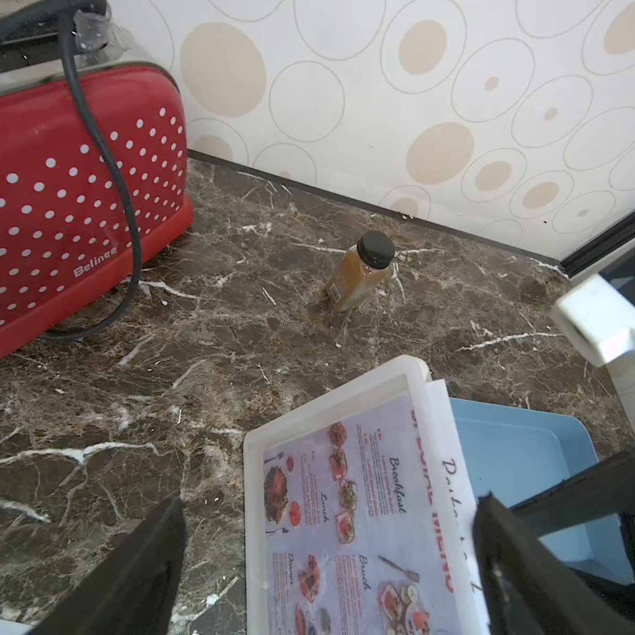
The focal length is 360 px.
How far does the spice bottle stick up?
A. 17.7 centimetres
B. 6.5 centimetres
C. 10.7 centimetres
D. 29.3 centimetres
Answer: C. 10.7 centimetres
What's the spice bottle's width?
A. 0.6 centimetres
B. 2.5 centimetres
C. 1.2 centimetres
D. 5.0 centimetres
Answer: D. 5.0 centimetres
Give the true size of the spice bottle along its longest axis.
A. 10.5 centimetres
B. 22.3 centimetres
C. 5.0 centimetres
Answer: A. 10.5 centimetres
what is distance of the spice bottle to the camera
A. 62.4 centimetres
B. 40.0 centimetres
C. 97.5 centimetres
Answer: B. 40.0 centimetres
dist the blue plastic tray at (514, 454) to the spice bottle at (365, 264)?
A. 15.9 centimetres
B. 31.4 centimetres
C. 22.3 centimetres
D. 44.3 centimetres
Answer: B. 31.4 centimetres
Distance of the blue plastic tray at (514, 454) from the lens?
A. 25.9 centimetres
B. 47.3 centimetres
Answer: B. 47.3 centimetres
